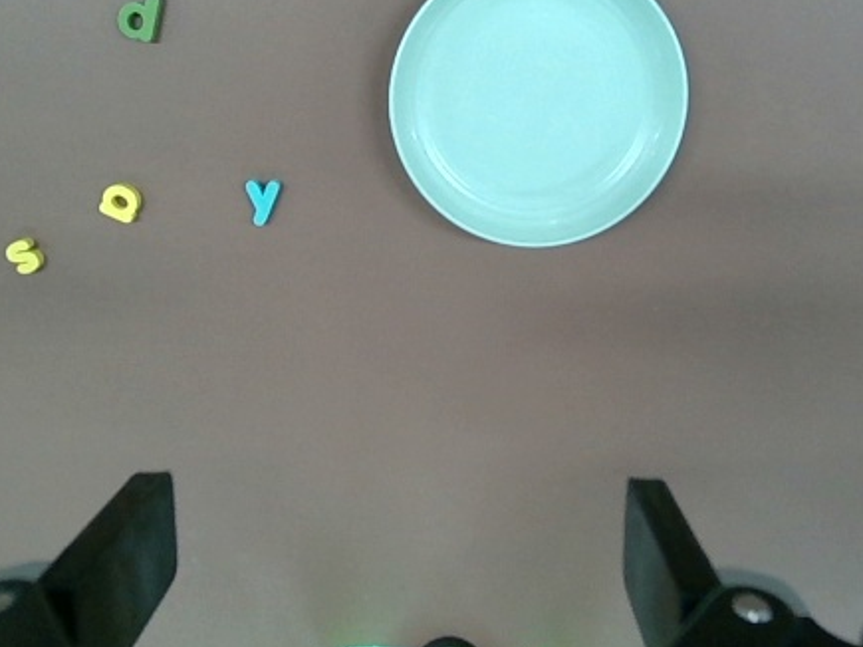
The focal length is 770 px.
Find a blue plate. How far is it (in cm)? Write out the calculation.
Position in the image: (538, 78)
Endpoints: (389, 97), (687, 97)
Size in pixels = 687 - 389 = 298 px
Physical size: about 19.9 cm
Depth = focal length * physical size / size in pixels = 770 * 19.9 / 298 = 51.4 cm
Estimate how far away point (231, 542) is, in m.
0.64
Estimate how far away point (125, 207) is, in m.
0.55
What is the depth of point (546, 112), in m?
0.53
